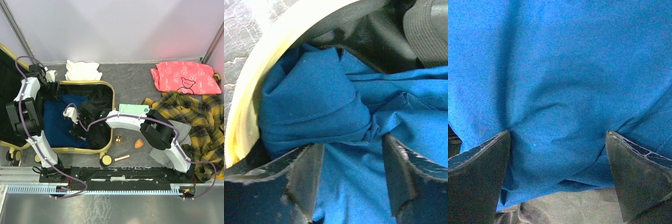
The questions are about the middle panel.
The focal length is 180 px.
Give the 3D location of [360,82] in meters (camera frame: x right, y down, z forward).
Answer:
(0.018, -0.021, 0.128)

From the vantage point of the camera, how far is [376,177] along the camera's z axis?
0.134 meters

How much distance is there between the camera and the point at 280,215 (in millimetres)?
69

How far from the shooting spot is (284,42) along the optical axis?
0.076 meters

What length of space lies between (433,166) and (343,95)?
0.058 meters

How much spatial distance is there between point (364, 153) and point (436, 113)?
0.060 metres

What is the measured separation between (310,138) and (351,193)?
6.1cm

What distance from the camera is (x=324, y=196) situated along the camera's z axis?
135 mm

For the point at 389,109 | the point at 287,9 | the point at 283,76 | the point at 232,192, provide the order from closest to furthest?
the point at 232,192 → the point at 283,76 → the point at 389,109 → the point at 287,9

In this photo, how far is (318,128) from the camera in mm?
106

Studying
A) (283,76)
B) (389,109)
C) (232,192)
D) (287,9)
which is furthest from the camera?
(287,9)

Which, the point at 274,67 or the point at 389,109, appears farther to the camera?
the point at 389,109

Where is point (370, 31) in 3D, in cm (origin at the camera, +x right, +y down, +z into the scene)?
(2.5, -5.8, 12.9)

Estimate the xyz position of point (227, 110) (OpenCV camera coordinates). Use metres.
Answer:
(-0.110, -0.002, 0.198)

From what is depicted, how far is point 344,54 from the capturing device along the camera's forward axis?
0.125 m

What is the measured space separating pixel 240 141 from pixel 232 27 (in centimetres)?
12.5

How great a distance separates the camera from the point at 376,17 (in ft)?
0.404

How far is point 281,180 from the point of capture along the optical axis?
2.65 inches

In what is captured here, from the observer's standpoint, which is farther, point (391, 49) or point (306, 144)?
point (391, 49)

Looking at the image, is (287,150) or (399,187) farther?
(287,150)

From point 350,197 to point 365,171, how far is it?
25mm

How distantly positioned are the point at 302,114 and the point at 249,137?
0.094 feet

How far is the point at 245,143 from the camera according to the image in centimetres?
9.3
